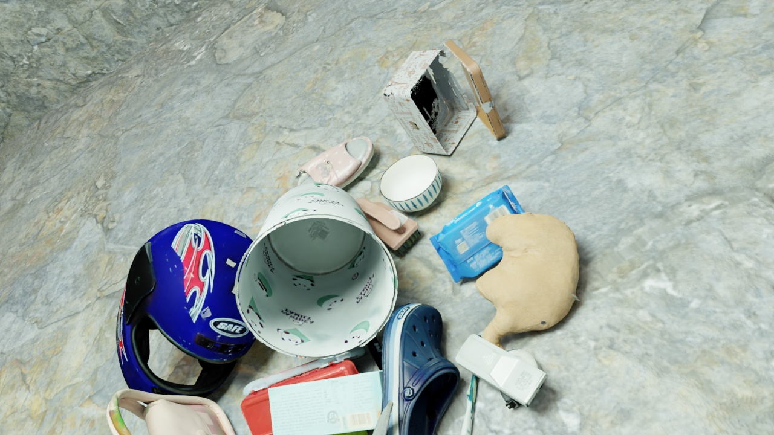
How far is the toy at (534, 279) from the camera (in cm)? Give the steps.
Edges: (499, 217), (499, 346)
Physical size across the view ≈ 18.6 cm
Size in pixels = 346 - 217 = 129 px
Focal length ≈ 550 px
Distance from the camera = focal length × physical size / size in pixels = 550 × 18.6 / 129 = 79.3 cm
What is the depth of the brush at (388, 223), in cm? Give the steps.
Edges: (357, 198), (409, 250)
Physical size across the view ≈ 13.5 cm
Size in pixels = √((409 - 357)² + (250 - 198)²) = 74 px
Distance from the camera = focal length × physical size / size in pixels = 550 × 13.5 / 74 = 100.3 cm
